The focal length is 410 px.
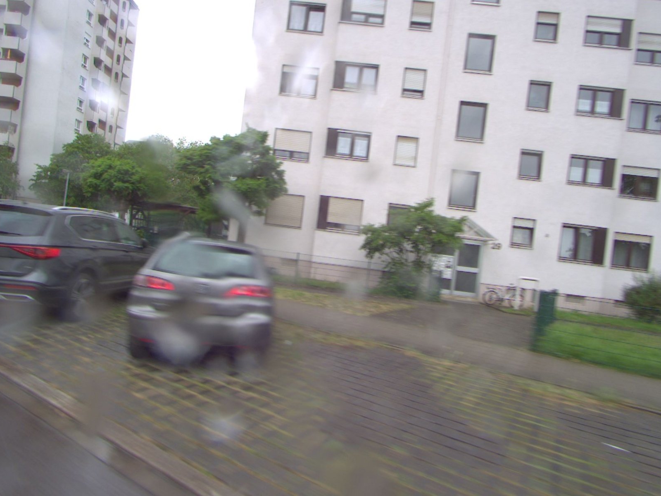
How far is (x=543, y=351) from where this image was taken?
7488 millimetres

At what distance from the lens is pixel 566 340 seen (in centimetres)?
840

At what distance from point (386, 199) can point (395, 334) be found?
10.1 m

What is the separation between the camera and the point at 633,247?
1755 centimetres

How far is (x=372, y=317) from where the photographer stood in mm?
9302

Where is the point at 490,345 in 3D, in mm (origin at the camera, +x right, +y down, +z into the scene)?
(3032, 1763, 7660)

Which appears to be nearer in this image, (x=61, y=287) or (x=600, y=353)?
(x=61, y=287)

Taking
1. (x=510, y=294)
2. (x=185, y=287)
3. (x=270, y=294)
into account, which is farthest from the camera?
(x=510, y=294)

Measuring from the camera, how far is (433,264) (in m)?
17.0

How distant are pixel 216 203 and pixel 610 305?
16.7 metres

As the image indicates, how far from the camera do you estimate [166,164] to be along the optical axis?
132ft

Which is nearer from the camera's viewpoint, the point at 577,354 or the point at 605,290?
the point at 577,354

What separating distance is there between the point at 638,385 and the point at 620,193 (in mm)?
14620

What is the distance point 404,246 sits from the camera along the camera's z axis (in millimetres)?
16203

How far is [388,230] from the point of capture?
15537 mm

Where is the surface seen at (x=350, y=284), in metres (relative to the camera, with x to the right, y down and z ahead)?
(0.86, 1.49, 17.04)

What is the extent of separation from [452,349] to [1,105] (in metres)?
60.9

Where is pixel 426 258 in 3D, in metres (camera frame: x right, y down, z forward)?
(3.36, 0.34, 14.30)

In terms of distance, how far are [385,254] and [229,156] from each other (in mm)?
6496

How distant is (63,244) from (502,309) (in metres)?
13.4

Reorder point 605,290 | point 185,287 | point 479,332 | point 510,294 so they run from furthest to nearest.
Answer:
point 605,290, point 510,294, point 479,332, point 185,287

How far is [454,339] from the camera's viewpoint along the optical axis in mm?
7711

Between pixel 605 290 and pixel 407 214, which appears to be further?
pixel 605 290
